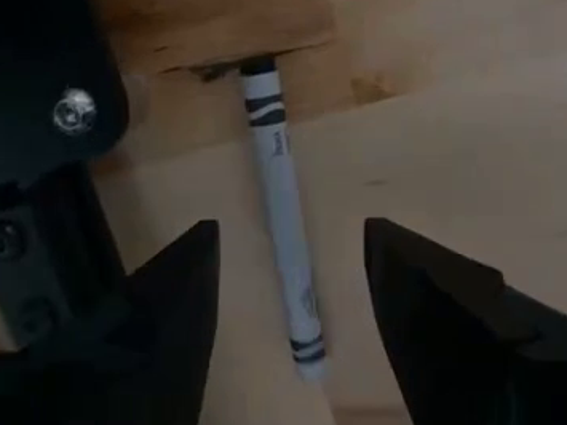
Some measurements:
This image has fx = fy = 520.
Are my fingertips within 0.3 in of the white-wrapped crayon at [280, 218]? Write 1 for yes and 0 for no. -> 0
